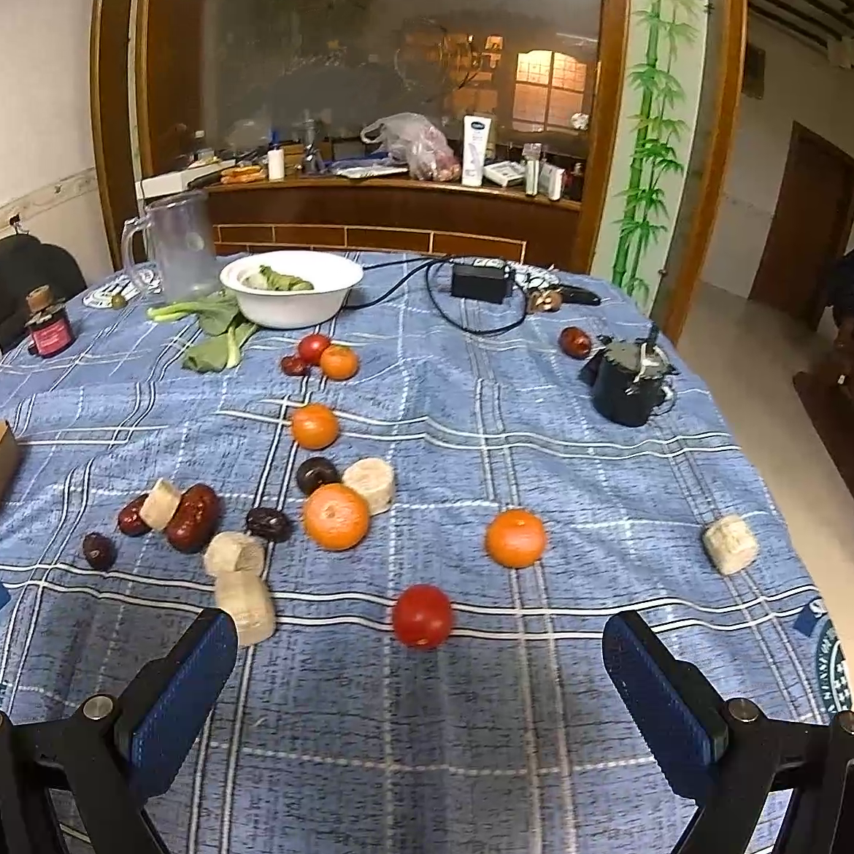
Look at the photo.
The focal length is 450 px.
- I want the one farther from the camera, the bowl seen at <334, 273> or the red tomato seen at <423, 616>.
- the bowl
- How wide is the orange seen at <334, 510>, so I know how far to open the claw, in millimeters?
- approximately 38 mm
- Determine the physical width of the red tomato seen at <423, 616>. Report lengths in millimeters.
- approximately 28 mm
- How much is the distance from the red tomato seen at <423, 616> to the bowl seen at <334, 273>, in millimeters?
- approximately 406 mm
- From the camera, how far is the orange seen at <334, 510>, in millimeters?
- approximately 238 mm
